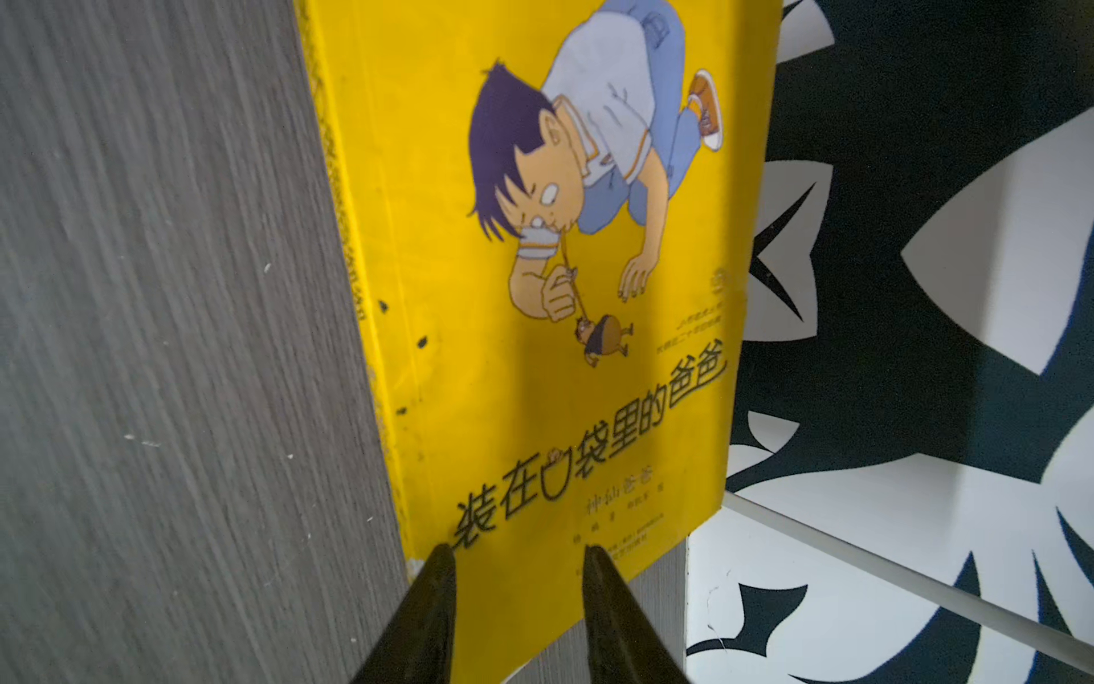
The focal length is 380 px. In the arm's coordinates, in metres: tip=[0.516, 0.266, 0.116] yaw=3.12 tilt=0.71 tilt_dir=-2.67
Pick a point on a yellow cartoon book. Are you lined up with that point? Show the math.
Yellow cartoon book: at (533, 385)
Spot straight below the gripper: (479, 528)
Offset right in the picture ≈ 0.017 m
Offset up in the picture ≈ 0.037 m
Picture right, in the arm's axes = (cos(yaw), sin(yaw)) = (cos(3.12), sin(3.12)) = (-1.000, 0.022)
Picture up, in the arm's axes = (-sin(yaw), cos(yaw)) = (-0.022, -1.000)
Move = offset right × picture right + offset up × picture up = 0.017 × (-1.000, 0.022) + 0.037 × (-0.022, -1.000) = (-0.018, -0.037) m
Target = tip + move = (0.516, 0.266) + (-0.018, -0.037) = (0.498, 0.229) m
Length of the move = √((-0.018)² + (-0.037)²) = 0.041 m
Lined up (within 0.02 m)? 0.041 ≥ 0.02, so no
